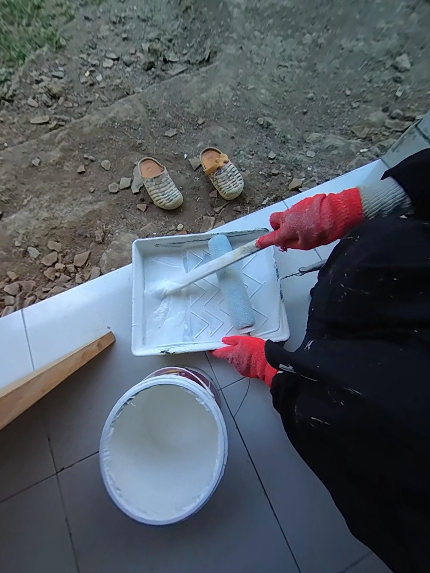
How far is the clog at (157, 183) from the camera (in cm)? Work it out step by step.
Opposite edges: (143, 158), (174, 209)
Real size ~ 22.0 cm
Apparent size = sqrt((174 - 143)**2 + (209 - 158)**2) = 60 px
Focal length ~ 200 px
Depth = focal length * real size / apparent size = 200 * 22.0 / 60 = 73.3 cm
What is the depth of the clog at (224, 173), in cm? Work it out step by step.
Opposite edges: (205, 148), (238, 196)
Real size ~ 21.5 cm
Apparent size = sqrt((238 - 205)**2 + (196 - 148)**2) = 58 px
Depth = focal length * real size / apparent size = 200 * 21.5 / 58 = 74.1 cm
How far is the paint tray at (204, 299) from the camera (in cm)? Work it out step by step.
Opposite edges: (132, 292), (282, 292)
Real size ~ 37.4 cm
Apparent size = 282 - 132 = 150 px
Depth = focal length * real size / apparent size = 200 * 37.4 / 150 = 49.9 cm
